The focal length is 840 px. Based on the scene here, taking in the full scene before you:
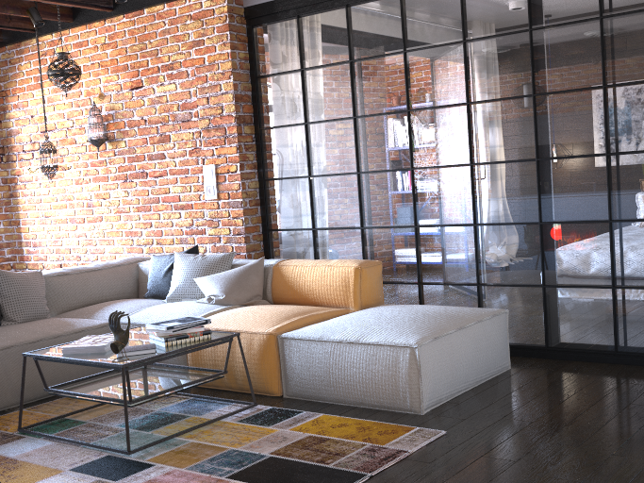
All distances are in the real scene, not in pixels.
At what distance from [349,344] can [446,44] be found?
208cm

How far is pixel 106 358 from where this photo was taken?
389 centimetres

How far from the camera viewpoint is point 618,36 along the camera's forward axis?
4545 mm

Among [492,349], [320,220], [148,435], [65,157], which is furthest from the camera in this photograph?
[65,157]

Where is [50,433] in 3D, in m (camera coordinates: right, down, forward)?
(-1.34, 0.95, 4.15)

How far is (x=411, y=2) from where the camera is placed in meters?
5.30

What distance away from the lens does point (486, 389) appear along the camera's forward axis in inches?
173

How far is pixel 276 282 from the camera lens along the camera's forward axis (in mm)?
5463

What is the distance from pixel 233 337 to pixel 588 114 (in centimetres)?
233

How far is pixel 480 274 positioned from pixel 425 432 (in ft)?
5.61

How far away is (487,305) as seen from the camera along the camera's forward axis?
5.19 metres

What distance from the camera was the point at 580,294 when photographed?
4.82 metres

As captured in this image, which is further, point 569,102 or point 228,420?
point 569,102

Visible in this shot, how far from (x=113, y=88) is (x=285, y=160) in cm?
174

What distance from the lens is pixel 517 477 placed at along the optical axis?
10.2ft

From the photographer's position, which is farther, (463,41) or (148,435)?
(463,41)

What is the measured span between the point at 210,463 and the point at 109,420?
3.33 ft

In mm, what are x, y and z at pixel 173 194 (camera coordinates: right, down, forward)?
(-1158, -363, 6529)

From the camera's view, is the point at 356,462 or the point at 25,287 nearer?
the point at 356,462

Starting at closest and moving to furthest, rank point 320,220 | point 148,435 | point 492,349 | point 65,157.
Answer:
point 148,435
point 492,349
point 320,220
point 65,157

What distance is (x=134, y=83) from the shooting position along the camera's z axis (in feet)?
21.9

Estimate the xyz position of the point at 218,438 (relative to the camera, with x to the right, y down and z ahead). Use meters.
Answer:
(-0.48, 0.90, 3.85)

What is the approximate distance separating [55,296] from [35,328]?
0.76m
